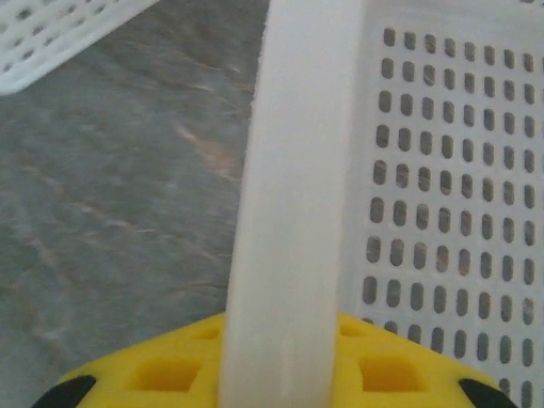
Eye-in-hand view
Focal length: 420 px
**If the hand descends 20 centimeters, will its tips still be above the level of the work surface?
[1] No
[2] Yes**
1

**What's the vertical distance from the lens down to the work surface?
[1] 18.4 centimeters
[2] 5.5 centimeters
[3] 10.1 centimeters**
1

